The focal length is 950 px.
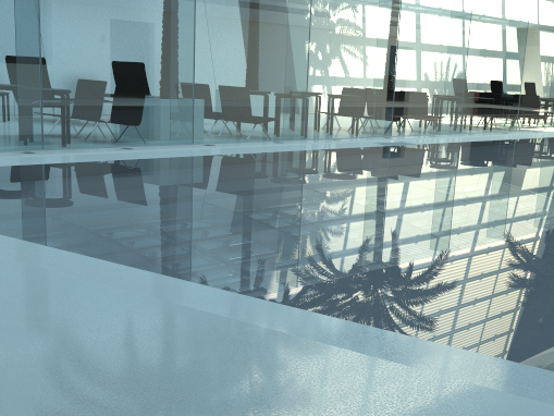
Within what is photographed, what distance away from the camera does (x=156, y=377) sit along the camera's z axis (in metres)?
4.02

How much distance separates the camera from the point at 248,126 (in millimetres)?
16393

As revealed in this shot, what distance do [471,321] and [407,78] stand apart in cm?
1501

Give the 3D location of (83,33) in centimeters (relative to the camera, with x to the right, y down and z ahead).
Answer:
(-262, -233, 1359)

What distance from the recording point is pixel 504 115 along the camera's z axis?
2346cm

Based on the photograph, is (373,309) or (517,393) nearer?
(517,393)

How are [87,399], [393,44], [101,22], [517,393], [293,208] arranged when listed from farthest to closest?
[393,44], [101,22], [293,208], [517,393], [87,399]

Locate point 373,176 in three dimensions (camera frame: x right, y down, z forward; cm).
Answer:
(127, -39, 1259)

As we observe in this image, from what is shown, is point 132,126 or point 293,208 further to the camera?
point 132,126

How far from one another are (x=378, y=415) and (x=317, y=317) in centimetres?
164

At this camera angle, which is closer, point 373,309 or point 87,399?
point 87,399

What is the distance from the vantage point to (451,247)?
7704mm

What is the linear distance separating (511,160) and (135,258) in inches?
425

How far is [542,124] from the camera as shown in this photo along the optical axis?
25.2m

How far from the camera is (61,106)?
13.4 m

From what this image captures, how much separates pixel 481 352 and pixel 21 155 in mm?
9002

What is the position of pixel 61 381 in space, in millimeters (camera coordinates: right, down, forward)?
(-893, 718, 3914)

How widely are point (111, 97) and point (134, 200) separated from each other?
5.01 meters

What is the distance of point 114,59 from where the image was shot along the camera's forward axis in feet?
46.1

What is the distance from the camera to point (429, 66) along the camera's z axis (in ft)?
67.3

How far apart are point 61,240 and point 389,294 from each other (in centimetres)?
266

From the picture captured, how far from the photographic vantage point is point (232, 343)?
15.0ft

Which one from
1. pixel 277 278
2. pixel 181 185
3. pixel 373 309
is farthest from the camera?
pixel 181 185
